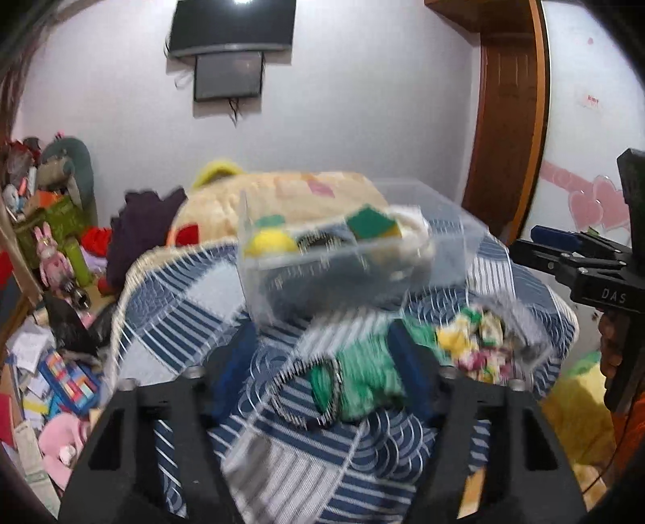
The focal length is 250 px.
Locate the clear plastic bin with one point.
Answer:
(355, 274)

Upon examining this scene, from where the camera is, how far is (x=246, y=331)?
0.360 ft

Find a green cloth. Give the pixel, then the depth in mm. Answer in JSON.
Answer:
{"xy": [363, 379], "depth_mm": 152}

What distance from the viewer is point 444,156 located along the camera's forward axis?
1952 millimetres

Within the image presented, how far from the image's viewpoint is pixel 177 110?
1.077 m

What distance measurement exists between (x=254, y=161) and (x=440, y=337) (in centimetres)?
152.8

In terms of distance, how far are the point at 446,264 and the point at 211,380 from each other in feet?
0.799

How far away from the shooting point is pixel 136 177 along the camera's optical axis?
116.7 cm

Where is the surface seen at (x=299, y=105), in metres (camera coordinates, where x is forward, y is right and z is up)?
(1.342, -0.144, 0.979)

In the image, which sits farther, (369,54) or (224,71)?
(369,54)

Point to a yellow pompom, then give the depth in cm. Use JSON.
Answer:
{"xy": [268, 244], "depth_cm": 21.9}

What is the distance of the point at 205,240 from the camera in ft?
1.895

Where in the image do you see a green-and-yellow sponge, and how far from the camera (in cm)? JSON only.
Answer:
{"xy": [373, 222], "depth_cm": 24.3}

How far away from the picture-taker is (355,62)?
4.178 feet

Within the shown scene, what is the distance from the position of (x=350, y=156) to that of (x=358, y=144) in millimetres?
110

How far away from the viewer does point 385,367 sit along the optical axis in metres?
0.158

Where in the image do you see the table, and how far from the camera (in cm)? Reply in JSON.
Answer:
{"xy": [169, 306], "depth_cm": 23.2}

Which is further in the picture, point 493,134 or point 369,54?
point 493,134

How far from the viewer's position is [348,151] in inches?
64.24

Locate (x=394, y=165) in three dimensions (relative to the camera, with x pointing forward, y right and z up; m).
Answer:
(1.821, 0.571, 0.766)

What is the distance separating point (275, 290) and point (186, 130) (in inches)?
58.10

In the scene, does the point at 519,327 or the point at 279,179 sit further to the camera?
the point at 279,179
